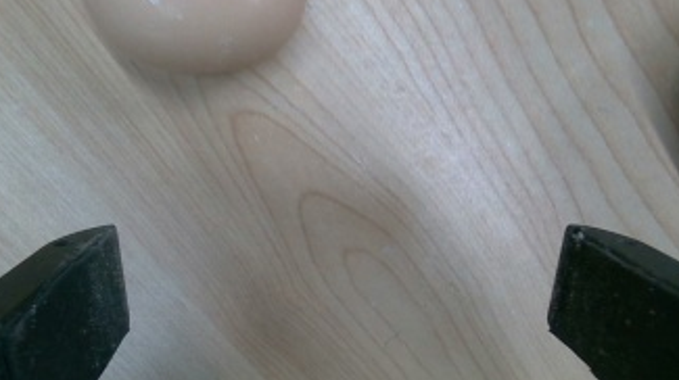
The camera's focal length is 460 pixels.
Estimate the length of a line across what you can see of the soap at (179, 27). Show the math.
True size ≈ 4.9 cm
Opposite edges: (97, 27), (297, 27)
Size in pixels = 297 - 97 = 200 px
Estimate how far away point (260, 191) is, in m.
0.13
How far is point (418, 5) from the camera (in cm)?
12.1
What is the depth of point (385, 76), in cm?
12.6
